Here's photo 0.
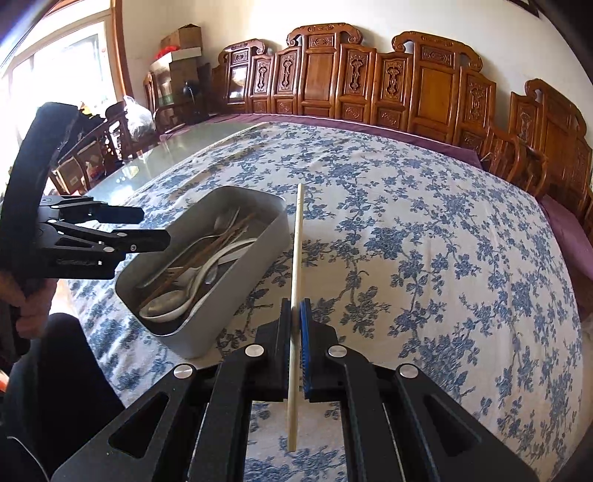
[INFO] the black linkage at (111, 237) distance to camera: 11.8 centimetres.
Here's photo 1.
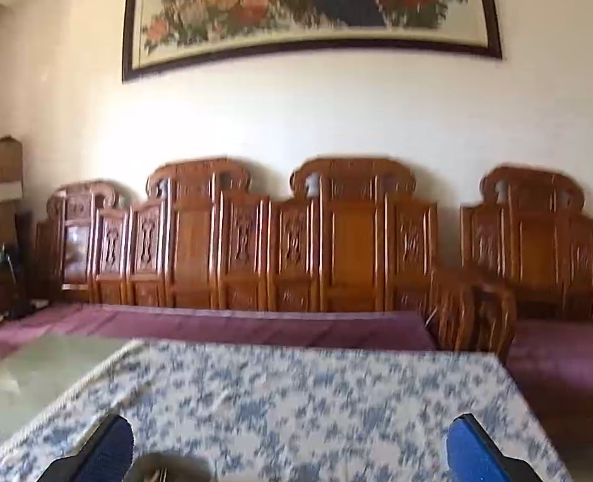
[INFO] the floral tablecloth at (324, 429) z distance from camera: 61.7 centimetres.
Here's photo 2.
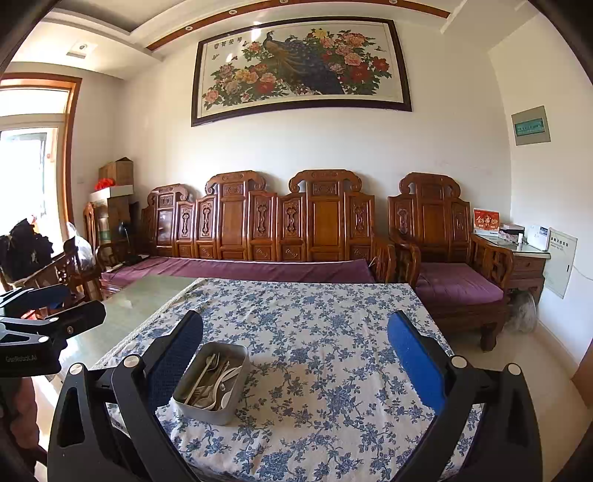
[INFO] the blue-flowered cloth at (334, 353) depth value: 55.6 centimetres.
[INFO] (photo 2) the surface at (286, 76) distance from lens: 143.0 centimetres.
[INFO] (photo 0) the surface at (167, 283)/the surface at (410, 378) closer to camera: The surface at (410, 378).
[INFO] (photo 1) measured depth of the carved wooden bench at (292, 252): 164.3 centimetres.
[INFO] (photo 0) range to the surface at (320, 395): 6.6 centimetres.
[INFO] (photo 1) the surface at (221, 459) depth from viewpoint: 53.3 centimetres.
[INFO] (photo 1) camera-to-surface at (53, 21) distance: 182.5 centimetres.
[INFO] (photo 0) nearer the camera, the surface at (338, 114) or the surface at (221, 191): The surface at (221, 191).
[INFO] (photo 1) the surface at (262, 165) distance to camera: 172.9 centimetres.
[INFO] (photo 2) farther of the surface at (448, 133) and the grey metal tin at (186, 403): The surface at (448, 133).
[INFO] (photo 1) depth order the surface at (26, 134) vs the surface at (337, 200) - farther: The surface at (26, 134).
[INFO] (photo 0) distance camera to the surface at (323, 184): 39.7 centimetres.
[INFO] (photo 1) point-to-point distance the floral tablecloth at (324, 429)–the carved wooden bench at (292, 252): 106.5 centimetres.
